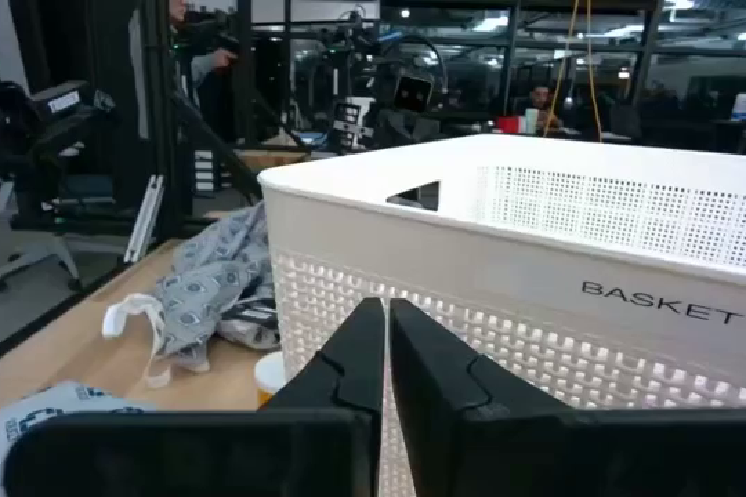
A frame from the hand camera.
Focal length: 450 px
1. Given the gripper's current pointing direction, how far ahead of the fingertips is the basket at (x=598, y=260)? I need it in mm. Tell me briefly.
Still 28 millimetres.
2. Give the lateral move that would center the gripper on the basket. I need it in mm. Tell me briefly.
Around 62 millimetres to the right.
